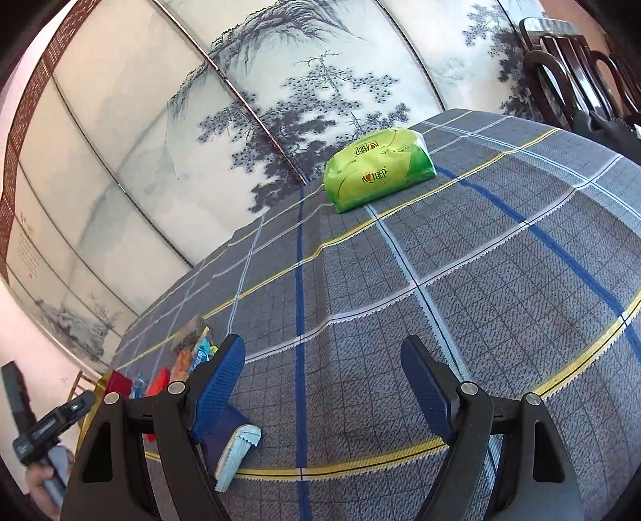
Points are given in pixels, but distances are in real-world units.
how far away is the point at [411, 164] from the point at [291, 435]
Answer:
0.282 m
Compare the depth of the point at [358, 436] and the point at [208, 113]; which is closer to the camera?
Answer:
the point at [358, 436]
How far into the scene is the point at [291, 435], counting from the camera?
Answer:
0.136 m
